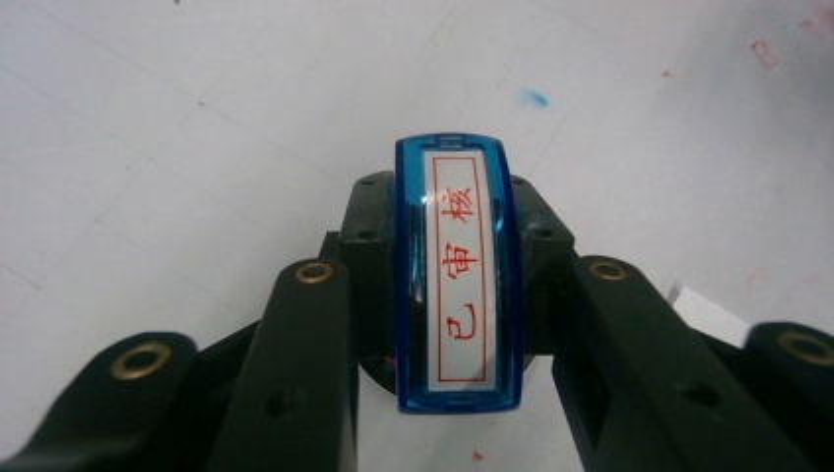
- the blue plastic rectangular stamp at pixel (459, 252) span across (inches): 1
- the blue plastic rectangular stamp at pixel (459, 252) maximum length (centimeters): 6
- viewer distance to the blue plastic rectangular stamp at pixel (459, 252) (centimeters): 9
